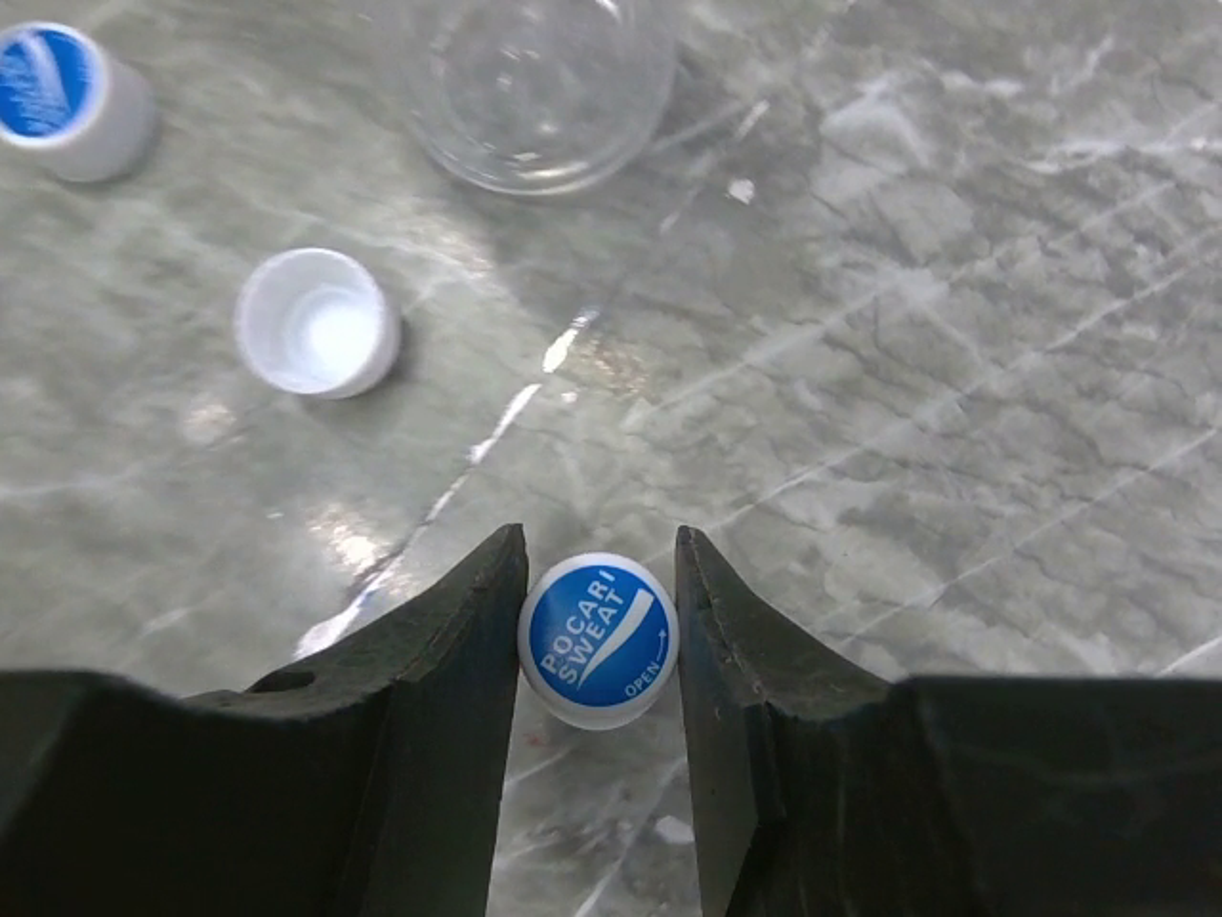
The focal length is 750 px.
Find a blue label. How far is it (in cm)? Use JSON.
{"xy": [600, 629], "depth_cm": 12.7}
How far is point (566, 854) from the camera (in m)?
0.16
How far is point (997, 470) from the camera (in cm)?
16.5
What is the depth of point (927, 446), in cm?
16.6
